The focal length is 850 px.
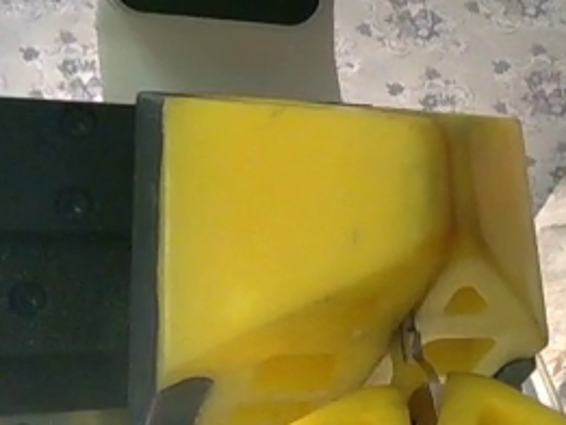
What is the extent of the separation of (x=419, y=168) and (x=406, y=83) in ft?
1.944

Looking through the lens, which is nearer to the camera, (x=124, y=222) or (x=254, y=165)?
(x=254, y=165)

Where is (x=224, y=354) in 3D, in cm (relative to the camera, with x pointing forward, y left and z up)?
(9.5, 0.6, -1.5)

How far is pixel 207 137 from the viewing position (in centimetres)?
10.1

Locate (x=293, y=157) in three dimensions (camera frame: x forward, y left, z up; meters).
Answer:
(0.094, -0.001, 0.006)

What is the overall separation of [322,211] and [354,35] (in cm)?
58.2

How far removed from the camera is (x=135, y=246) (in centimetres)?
12.7

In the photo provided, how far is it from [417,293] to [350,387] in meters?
0.022

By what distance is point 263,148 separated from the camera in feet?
0.315

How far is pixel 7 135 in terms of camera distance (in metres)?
0.152

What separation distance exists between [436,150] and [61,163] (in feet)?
0.284

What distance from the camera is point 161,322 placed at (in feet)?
0.330

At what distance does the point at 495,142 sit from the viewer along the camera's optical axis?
3.78 inches

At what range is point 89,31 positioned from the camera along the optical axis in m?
0.668

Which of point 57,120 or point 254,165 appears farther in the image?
point 57,120

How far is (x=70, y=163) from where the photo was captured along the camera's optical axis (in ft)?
0.505

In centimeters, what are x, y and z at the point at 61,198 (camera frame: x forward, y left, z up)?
(15.3, 3.7, 0.3)

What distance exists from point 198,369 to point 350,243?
23 mm

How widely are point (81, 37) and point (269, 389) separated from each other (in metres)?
0.606

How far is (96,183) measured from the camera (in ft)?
0.507
